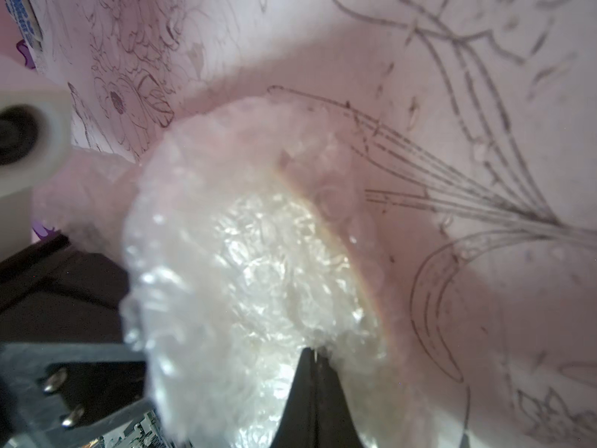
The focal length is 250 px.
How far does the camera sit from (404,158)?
61 millimetres

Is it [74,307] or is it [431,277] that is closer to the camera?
[431,277]

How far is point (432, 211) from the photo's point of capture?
0.061 m

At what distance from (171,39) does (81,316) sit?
0.368 feet

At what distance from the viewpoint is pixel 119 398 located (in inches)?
4.45

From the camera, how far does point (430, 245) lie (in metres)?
0.064

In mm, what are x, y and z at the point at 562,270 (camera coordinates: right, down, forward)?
(53, 9, 47)

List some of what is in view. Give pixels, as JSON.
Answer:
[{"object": "plate", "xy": [335, 248]}, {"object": "wrap", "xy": [241, 271]}]

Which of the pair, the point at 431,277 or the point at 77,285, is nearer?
the point at 431,277

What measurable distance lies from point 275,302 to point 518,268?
6.8cm

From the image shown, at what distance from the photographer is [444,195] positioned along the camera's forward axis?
0.188 ft

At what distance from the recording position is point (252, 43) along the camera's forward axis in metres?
0.083

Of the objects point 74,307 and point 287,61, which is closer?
point 287,61

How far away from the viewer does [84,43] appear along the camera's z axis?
0.200 meters

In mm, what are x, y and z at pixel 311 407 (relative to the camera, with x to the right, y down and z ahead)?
(4, 46, 68)

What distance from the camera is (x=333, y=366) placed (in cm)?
7.9

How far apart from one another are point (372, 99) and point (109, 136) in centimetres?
26.6

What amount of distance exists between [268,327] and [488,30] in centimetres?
9.4
